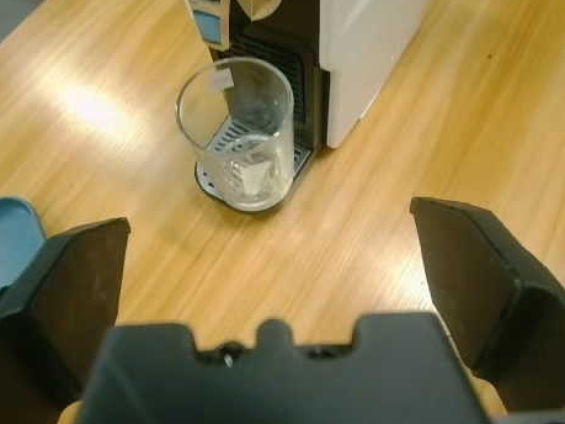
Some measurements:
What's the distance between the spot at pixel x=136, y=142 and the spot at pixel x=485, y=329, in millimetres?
They're about 348 mm apart.
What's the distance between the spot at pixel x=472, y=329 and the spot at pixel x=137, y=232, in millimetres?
They're about 290 mm apart.
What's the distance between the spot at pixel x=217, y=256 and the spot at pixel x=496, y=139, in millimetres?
They're about 260 mm apart.
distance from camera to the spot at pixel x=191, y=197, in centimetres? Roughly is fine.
Around 33 cm.
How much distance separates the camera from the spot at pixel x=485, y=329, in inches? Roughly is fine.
It's roughly 3 in from the lens.
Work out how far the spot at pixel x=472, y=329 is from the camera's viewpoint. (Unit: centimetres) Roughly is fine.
8 cm, roughly.
